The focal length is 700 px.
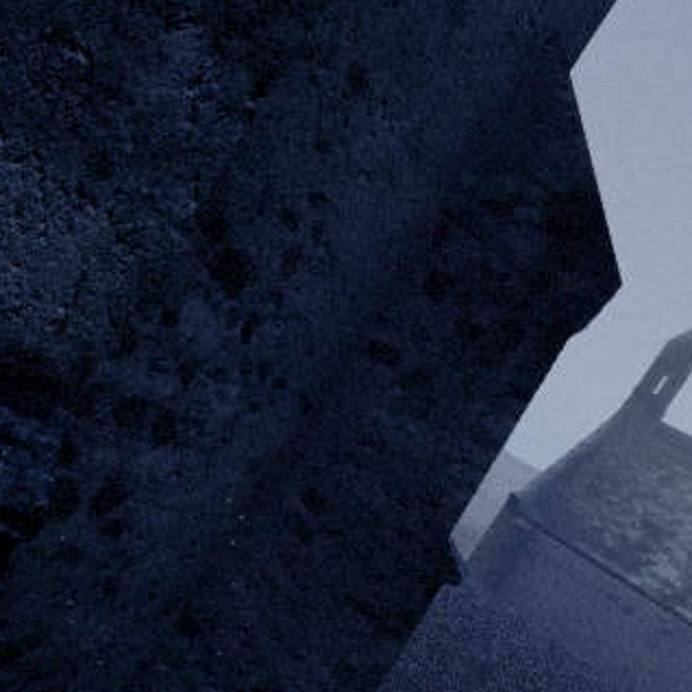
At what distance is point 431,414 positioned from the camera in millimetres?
4183

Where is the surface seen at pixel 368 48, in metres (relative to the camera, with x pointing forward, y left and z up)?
(3.21, -0.08, 1.28)

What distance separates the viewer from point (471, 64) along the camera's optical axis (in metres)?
3.91

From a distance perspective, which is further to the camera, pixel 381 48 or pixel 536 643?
pixel 536 643

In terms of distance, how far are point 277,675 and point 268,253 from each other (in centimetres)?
255

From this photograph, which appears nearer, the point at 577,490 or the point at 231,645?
the point at 231,645

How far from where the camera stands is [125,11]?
1335 mm

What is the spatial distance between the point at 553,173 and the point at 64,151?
3484 mm

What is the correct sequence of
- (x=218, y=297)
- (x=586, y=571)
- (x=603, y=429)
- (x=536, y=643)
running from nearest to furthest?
(x=218, y=297)
(x=536, y=643)
(x=586, y=571)
(x=603, y=429)

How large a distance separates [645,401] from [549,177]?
92.9 feet

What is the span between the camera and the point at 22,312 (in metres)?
1.32

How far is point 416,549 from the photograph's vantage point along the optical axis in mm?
4067

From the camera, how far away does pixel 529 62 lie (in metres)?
4.39

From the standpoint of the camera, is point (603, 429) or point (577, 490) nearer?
point (577, 490)

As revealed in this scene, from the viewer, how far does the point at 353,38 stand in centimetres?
311

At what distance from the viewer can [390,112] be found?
11.6 ft

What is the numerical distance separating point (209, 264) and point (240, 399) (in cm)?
89

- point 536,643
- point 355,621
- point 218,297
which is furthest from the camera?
point 536,643

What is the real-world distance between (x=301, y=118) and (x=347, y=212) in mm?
665

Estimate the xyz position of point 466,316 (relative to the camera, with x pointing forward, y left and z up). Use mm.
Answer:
(4254, -682, 151)

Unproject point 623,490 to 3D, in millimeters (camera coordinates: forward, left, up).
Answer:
(26640, -9951, -5427)

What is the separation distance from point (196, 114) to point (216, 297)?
173 centimetres

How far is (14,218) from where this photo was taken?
4.23 feet
